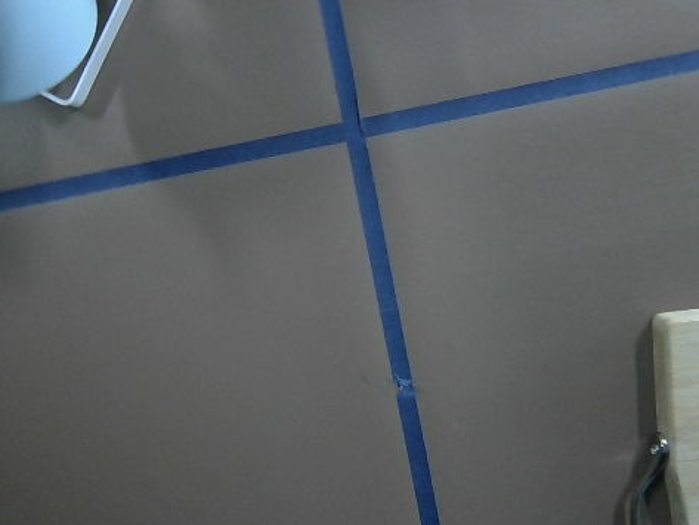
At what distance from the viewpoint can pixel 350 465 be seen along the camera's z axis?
0.362 metres

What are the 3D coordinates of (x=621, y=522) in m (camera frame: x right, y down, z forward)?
(0.144, 0.138, 0.370)

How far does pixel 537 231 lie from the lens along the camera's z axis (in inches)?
13.82

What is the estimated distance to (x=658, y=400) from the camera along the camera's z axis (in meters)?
0.359

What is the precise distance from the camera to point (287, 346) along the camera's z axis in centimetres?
35.4

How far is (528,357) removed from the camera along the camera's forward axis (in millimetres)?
358

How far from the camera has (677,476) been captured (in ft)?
1.161

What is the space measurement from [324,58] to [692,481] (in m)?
0.282

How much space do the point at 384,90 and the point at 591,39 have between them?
0.104 metres

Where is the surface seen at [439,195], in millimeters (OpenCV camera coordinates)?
(45, -33, 348)

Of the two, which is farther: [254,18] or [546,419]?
[546,419]

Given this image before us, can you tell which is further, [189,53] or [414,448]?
[414,448]

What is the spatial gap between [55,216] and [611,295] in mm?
285

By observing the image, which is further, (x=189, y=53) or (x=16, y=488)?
(x=16, y=488)

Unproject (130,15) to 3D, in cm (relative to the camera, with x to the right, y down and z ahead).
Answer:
(-10.7, -12.1, 33.3)

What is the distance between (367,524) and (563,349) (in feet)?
0.454

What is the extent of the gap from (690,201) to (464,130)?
0.120 meters

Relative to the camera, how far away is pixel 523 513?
368 mm

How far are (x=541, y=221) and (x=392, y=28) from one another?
12.1 centimetres

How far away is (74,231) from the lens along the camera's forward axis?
34.5 centimetres

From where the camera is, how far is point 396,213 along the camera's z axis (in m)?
0.348
